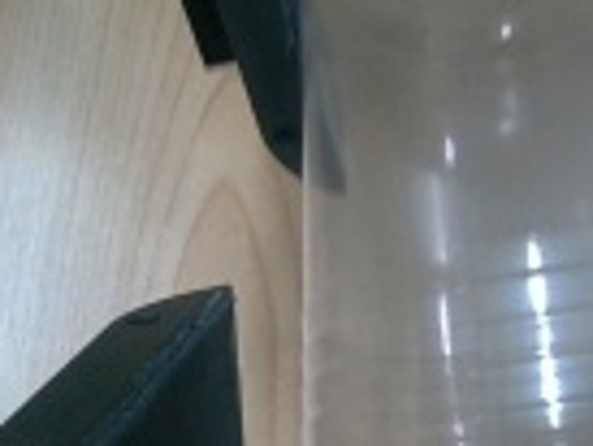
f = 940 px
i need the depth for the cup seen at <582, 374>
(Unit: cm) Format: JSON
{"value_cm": 9.7}

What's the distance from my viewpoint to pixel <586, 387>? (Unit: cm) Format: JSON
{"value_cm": 9.6}

